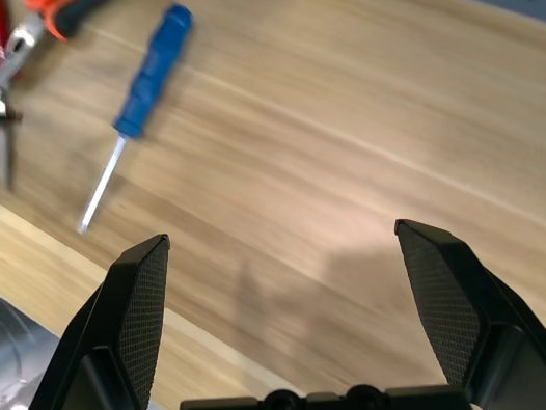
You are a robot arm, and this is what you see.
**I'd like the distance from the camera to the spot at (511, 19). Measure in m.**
Approx. 0.226 m.

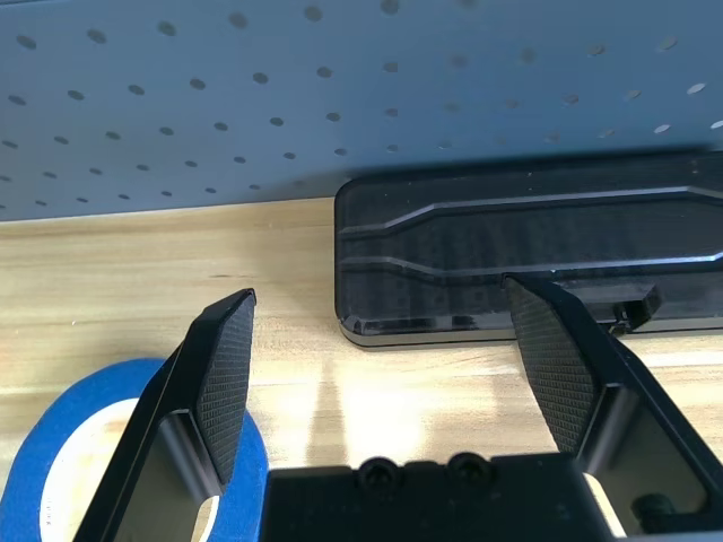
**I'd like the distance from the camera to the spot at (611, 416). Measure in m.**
Approx. 0.079 m.

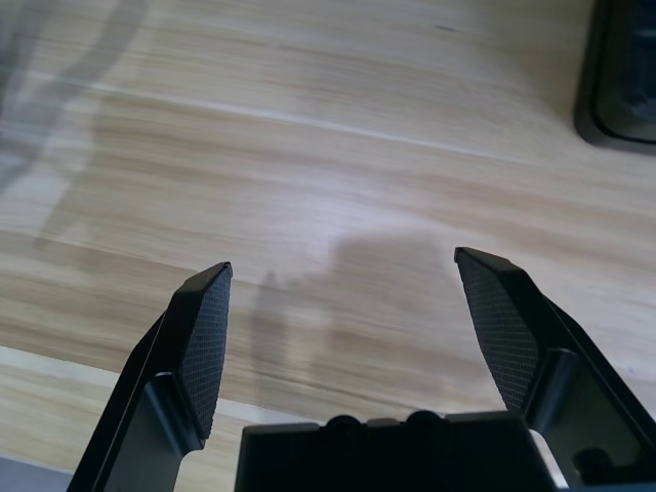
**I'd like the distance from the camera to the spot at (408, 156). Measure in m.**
Approx. 0.194 m.

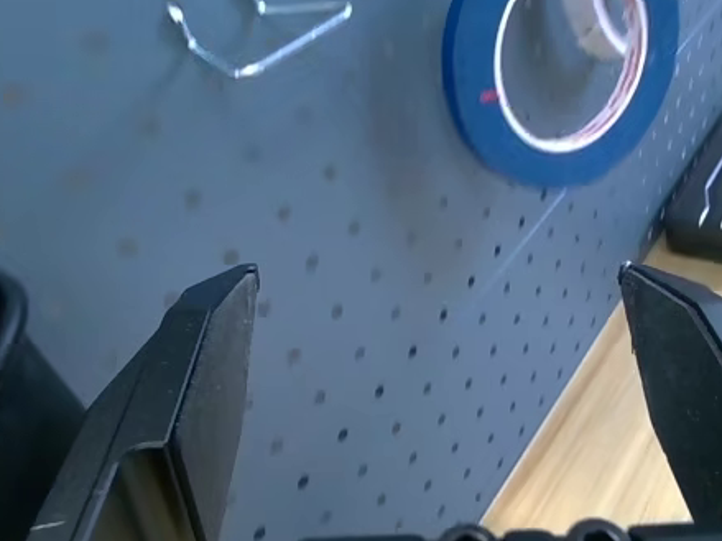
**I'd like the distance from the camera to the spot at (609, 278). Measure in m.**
Approx. 0.458 m.

